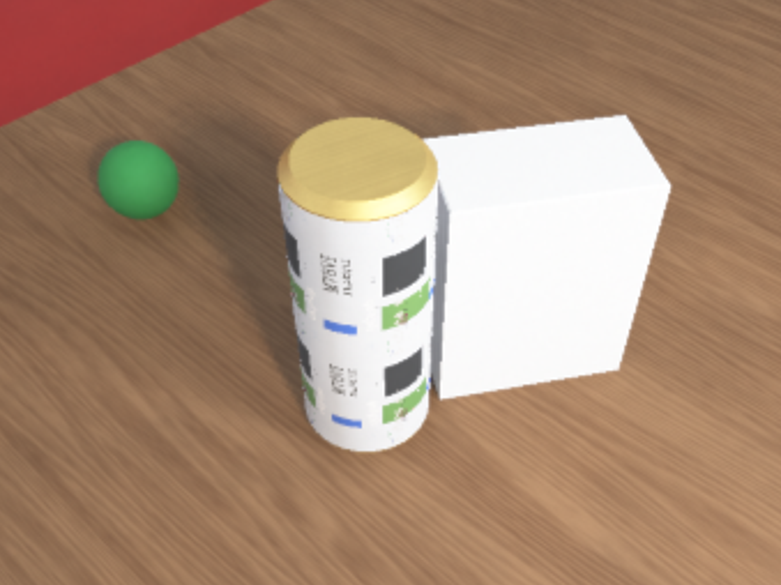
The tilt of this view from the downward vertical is 45°.
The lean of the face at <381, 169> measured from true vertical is 90°.
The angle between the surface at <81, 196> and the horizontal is 0°.
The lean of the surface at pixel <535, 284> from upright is 0°.
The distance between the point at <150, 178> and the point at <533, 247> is 8 inches.
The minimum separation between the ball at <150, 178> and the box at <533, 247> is 6 inches.
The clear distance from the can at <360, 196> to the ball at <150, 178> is 5 inches.
